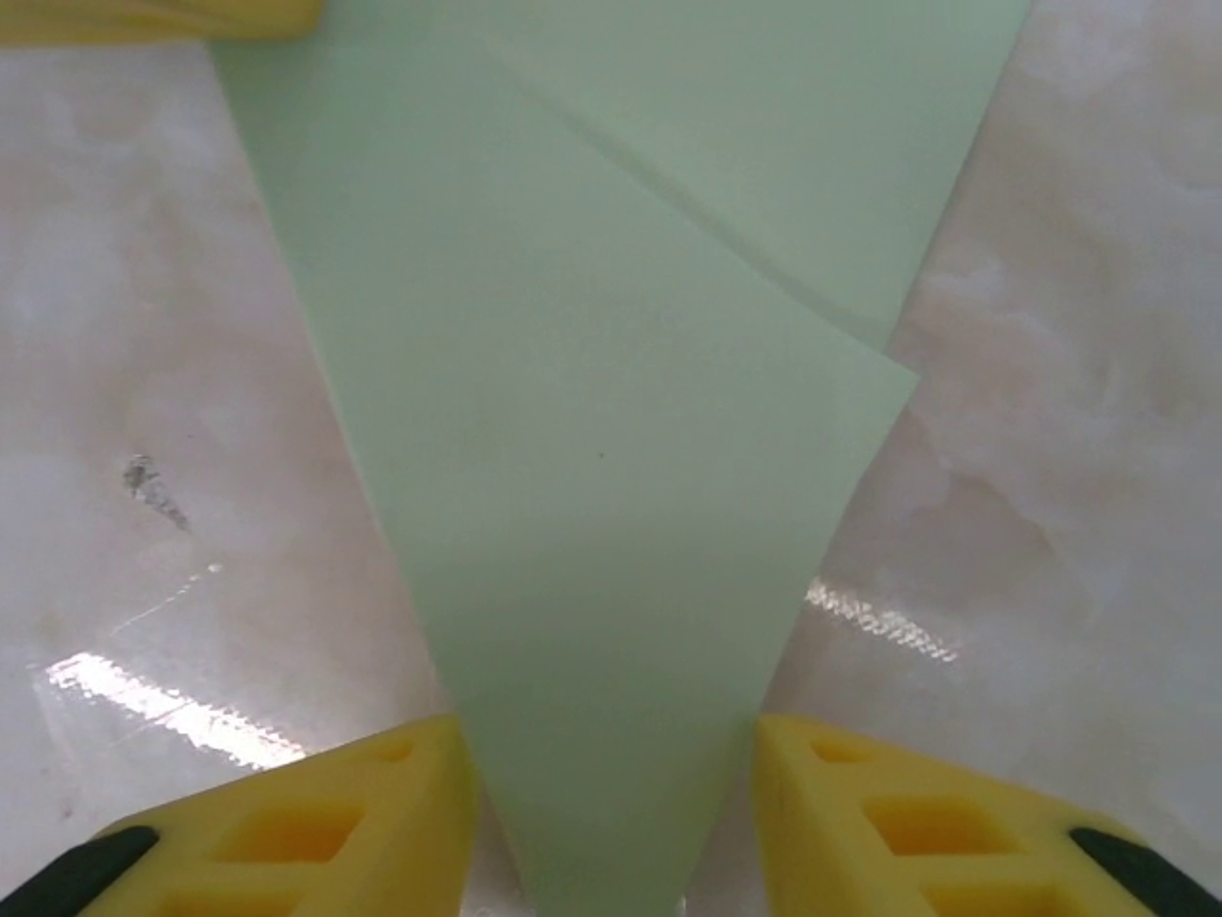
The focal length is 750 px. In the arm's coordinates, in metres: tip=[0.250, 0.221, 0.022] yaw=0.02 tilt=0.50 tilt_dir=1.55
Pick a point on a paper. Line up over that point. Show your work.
Paper: pixel (613, 440)
Going straight down, the gripper lands at: (614, 718)
Offset right in the image ≈ 0.001 m
Offset up in the image ≈ 0.040 m
Image right, in the arm's axes = (cos(yaw), sin(yaw)) = (cos(0.02), sin(0.02)) = (1.000, 0.020)
Image up, in the arm's axes = (-sin(yaw), cos(yaw)) = (-0.020, 1.000)
Move = offset right × image right + offset up × image up = 0.001 × (1.000, 0.020) + 0.040 × (-0.020, 1.000) = (0.000, 0.040) m
Target = tip + move = (0.250, 0.221) + (0.000, 0.040) = (0.250, 0.261) m
Distance to move = √(0.000² + 0.040²) = 0.040 m
Lined up before the move (within 0.02 m)? 0.040 ≥ 0.02, so no
